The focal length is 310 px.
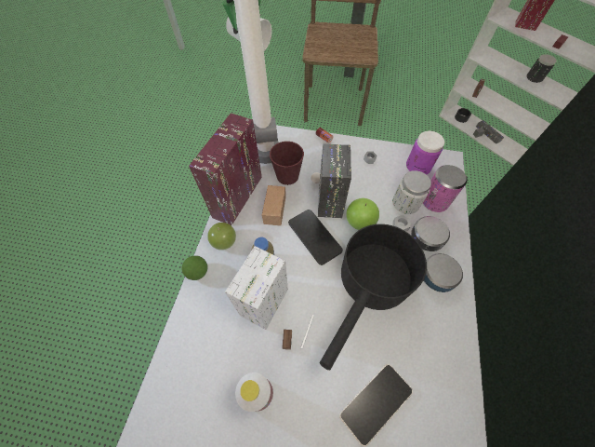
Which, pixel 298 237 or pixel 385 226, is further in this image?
pixel 298 237

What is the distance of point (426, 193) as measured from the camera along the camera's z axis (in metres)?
0.756

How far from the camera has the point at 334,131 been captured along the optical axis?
7.085ft

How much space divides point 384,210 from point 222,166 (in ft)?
1.424

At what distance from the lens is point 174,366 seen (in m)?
0.643

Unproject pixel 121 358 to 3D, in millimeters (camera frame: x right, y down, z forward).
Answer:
(-805, 614, 1433)

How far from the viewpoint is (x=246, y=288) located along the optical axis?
554 millimetres

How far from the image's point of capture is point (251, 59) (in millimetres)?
705

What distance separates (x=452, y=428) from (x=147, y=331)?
1356 mm

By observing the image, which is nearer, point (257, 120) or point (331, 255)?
point (331, 255)

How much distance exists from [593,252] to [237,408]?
759mm

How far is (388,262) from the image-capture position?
0.754 m

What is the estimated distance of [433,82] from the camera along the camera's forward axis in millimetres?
2427

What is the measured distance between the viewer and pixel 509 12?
170.2 centimetres

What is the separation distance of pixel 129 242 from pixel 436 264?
1605mm

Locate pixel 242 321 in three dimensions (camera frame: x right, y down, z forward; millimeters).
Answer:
(-121, 215, 688)

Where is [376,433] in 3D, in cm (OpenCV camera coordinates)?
(14.6, 38.6, 57.7)

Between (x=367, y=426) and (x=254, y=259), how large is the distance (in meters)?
0.375

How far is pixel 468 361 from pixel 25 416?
172.1 centimetres

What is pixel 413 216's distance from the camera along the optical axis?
82.3cm
